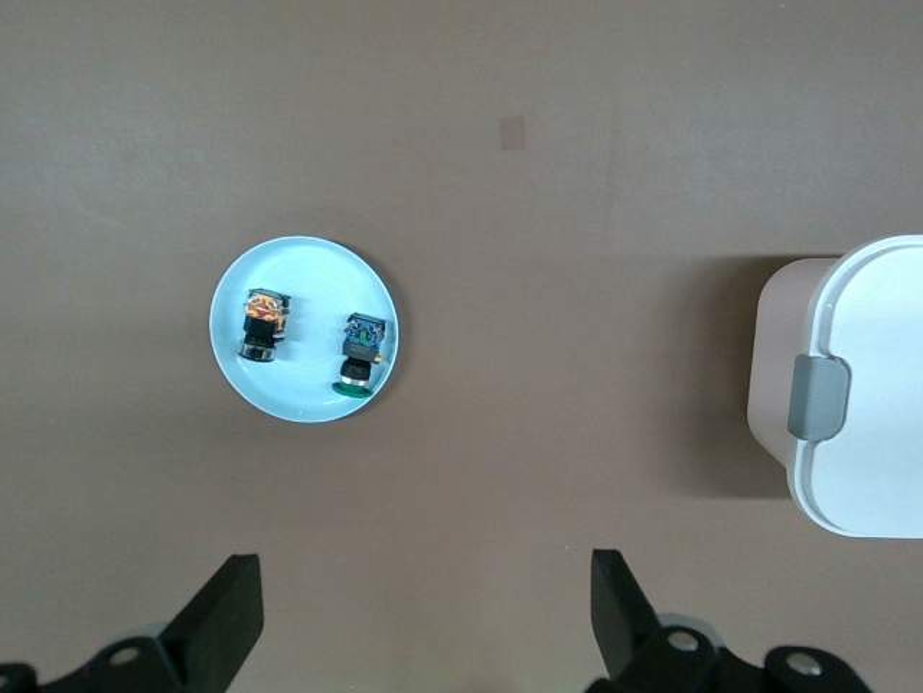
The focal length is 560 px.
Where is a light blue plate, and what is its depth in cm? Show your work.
Position in the image: (332, 285)
Endpoints: (240, 393), (367, 266)
Apparent size = √((367 − 240)² + (393 − 266)²) = 180 px
Physical size ≈ 18.4 cm
Depth = focal length × physical size / apparent size = 560 × 18.4 / 180 = 57.2 cm
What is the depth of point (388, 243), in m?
0.545
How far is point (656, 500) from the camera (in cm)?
59.8
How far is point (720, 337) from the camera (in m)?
0.560
